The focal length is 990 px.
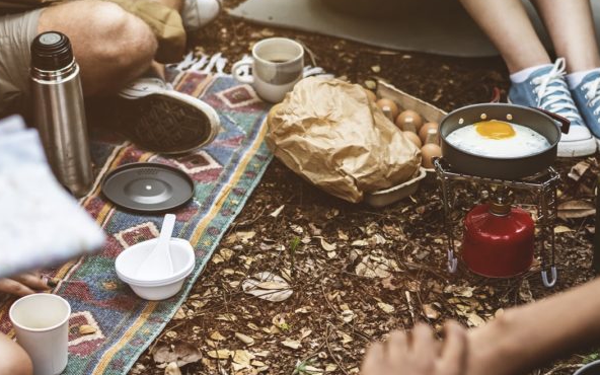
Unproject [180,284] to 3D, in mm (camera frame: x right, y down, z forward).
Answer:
(-369, 300, 3083)

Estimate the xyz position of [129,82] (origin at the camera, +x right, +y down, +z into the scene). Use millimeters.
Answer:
(-636, -391, 3696)

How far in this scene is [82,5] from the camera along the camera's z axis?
138 inches

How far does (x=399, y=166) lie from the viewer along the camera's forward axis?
11.0 ft

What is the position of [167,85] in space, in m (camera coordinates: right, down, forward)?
(-0.51, -0.40, 3.86)

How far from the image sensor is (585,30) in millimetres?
3738

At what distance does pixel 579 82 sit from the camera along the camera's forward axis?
363cm

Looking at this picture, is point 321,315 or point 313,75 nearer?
point 321,315

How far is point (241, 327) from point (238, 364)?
0.50 ft

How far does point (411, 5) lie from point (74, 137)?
67.6 inches

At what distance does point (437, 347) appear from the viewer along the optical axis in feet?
5.38

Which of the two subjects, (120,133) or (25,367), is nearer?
(25,367)

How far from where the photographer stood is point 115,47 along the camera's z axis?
11.5 feet

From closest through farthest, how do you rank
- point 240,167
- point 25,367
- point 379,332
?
point 25,367
point 379,332
point 240,167

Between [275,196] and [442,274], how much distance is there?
68cm

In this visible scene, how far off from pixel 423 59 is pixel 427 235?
1.12 meters

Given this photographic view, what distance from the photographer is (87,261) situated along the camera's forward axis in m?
3.21

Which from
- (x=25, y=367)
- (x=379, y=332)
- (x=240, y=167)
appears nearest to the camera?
(x=25, y=367)

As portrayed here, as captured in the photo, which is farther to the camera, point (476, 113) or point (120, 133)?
point (120, 133)

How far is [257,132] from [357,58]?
2.25ft

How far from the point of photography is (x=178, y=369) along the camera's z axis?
2.84 meters

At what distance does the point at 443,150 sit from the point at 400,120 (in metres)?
0.67

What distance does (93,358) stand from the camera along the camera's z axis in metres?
2.84
